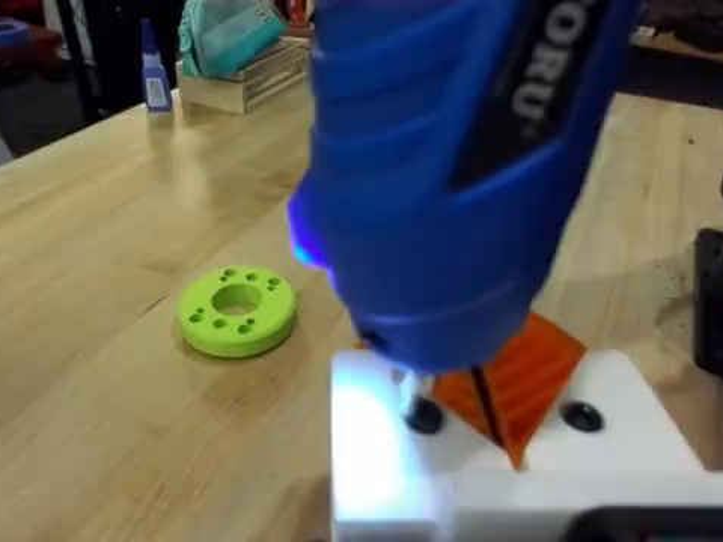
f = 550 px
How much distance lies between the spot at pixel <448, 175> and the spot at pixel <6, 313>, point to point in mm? 433 millimeters
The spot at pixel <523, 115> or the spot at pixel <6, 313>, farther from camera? The spot at pixel <6, 313>
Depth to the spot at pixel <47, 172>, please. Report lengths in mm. 594 millimeters
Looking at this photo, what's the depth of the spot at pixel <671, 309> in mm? 471 millimeters
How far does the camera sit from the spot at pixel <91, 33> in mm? 2375 millimeters
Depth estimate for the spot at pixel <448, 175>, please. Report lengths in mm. 93 millimeters
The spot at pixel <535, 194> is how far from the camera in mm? 97 millimeters
